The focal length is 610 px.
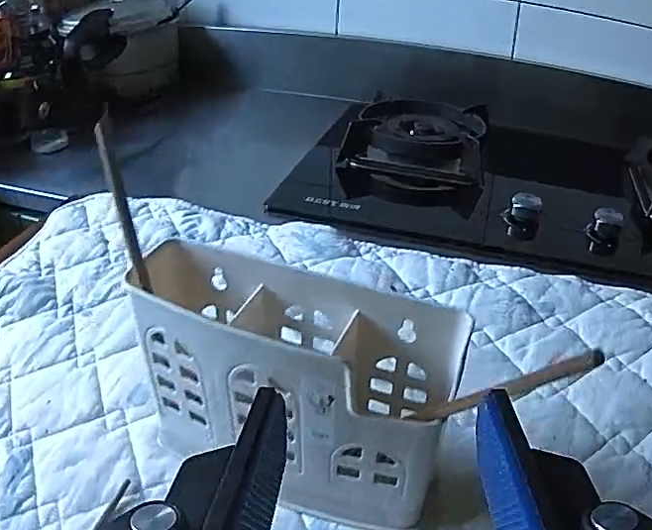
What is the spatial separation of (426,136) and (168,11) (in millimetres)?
552

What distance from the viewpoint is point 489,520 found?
368 millimetres

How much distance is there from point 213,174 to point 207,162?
4.3 centimetres

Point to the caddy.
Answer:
(278, 371)

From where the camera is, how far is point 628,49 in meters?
0.93

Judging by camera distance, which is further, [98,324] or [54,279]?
[54,279]

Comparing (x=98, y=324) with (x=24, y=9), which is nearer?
(x=98, y=324)

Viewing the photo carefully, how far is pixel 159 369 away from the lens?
0.36 metres

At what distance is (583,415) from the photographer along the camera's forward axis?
44.2 centimetres

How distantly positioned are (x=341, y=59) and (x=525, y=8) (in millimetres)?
349

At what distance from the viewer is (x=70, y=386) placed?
456mm

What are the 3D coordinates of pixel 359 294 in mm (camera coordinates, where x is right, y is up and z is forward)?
(19, -17, 346)

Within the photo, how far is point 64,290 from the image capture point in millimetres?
566

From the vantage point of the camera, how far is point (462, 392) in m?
0.47

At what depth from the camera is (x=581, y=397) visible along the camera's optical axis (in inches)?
18.02

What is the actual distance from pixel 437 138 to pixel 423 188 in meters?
0.09

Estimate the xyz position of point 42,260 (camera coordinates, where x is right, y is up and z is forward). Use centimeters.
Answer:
(-30.7, 0.4, 61.0)

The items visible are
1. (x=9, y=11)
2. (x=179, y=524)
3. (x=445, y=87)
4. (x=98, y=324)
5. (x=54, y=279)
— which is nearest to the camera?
(x=179, y=524)
